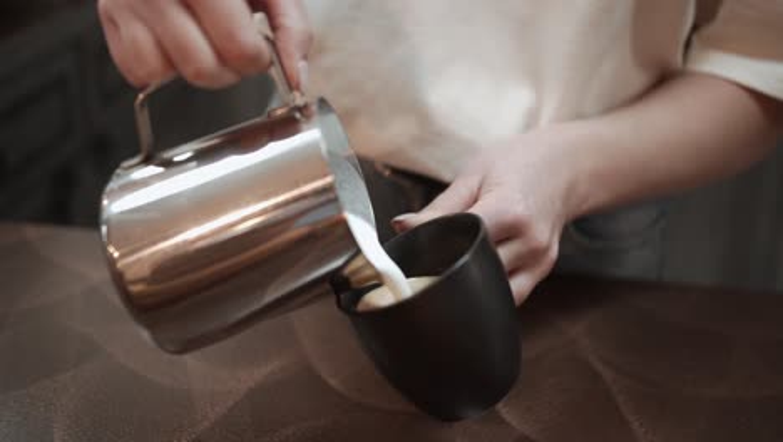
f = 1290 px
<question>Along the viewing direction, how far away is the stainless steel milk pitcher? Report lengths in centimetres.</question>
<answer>Estimated at 54.4 cm.</answer>
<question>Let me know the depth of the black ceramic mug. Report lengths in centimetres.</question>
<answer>I'd estimate 53.6 cm.</answer>
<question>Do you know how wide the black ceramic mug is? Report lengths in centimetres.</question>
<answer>About 8.6 cm.</answer>
